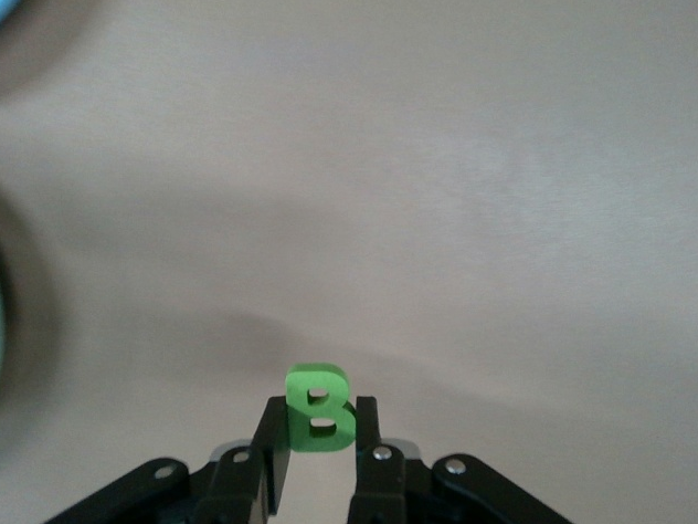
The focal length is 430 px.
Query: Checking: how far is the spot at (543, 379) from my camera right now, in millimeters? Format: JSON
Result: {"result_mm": 228}
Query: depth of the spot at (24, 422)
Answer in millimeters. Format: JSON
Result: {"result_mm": 229}
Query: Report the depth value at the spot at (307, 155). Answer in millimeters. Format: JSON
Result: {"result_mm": 210}
